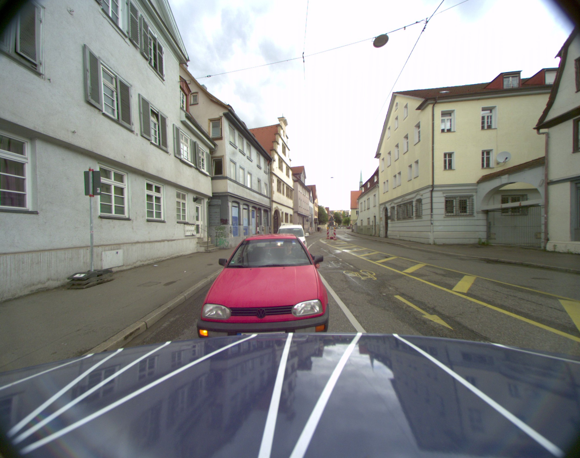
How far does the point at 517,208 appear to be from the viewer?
1248 centimetres

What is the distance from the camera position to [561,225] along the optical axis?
32.7ft

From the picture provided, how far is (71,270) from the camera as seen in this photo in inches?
207

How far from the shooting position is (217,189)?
1422 cm

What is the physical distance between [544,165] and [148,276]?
19.0 m

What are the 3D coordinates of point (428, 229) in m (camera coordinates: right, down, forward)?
(10.73, -0.14, 15.94)

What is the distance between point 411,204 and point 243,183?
15.5m

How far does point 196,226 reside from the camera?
12449 millimetres

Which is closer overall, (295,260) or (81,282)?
(295,260)

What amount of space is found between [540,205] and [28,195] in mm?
20347

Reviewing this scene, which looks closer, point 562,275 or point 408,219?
point 562,275

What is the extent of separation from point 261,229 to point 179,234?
11.0 meters

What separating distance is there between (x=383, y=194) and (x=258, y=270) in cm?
2528

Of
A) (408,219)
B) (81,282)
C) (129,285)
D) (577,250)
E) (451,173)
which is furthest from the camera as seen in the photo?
(408,219)

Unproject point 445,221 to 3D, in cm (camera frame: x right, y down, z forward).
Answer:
(1169, -76, 1544)

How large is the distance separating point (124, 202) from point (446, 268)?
39.7 ft

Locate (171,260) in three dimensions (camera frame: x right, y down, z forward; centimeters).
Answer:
(-559, 135, 955)

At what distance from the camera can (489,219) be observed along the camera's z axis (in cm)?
1471

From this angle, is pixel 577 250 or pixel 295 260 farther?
pixel 577 250

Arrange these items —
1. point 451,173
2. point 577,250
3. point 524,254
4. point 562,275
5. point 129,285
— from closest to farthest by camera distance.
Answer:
point 129,285
point 562,275
point 577,250
point 524,254
point 451,173

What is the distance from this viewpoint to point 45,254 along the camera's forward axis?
4.78 m

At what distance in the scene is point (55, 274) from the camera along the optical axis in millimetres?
4893

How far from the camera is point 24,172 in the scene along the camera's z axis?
14.8 feet
